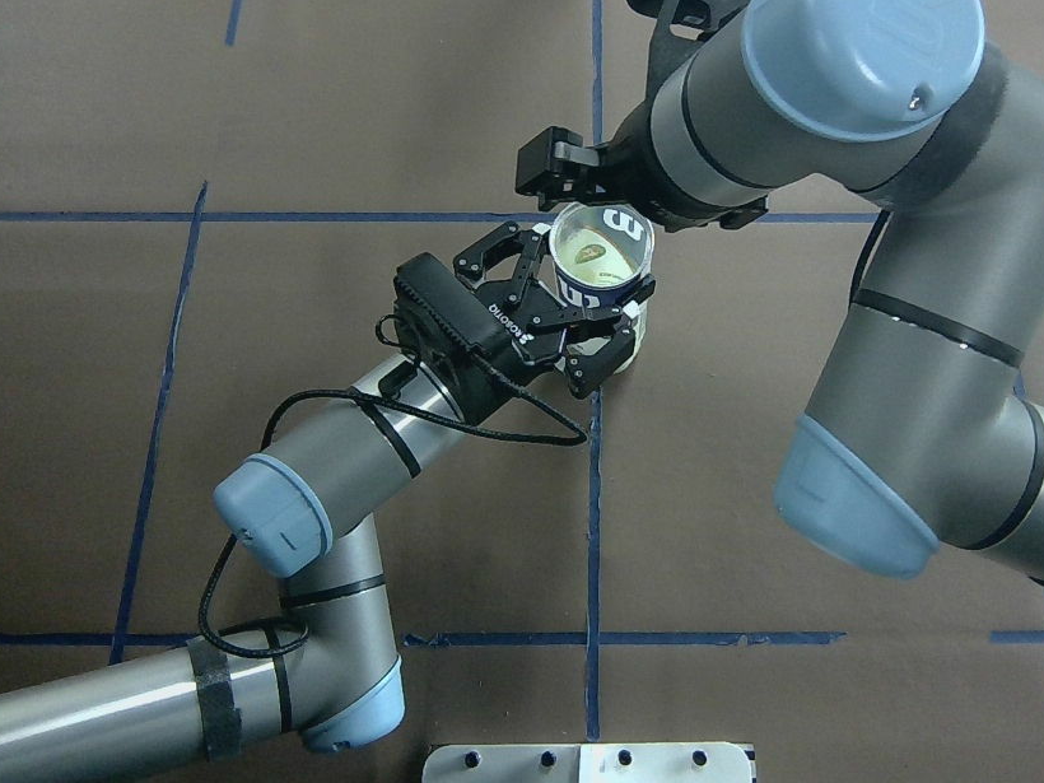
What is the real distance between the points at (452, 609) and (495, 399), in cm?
25.3
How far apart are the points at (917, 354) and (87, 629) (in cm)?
73.8
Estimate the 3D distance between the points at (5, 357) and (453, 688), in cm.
52.4
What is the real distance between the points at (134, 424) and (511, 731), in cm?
44.0
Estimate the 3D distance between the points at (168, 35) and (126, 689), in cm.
70.7
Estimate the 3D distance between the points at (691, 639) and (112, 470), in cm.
53.8
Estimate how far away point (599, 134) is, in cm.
93.0
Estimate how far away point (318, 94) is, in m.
0.943
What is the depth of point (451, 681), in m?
0.739
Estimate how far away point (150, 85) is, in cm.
94.2
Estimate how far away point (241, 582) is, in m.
0.767
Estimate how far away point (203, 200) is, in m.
0.897
